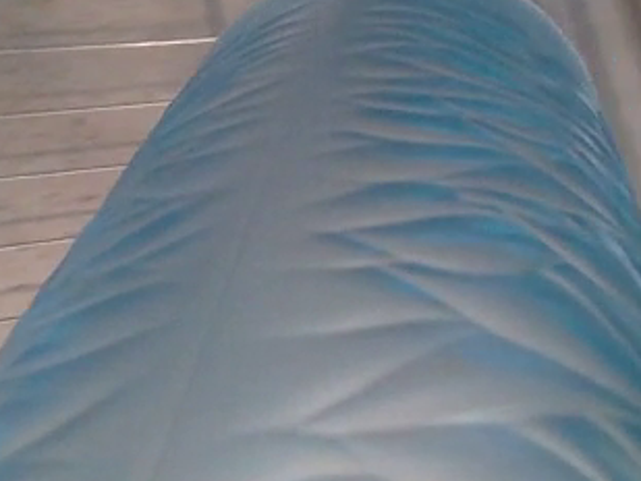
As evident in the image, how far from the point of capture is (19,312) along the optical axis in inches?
13.76

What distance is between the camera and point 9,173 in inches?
14.38

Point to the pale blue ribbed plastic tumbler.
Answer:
[339,403]

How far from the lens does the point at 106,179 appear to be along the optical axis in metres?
0.383

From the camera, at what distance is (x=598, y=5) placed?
1.839 ft
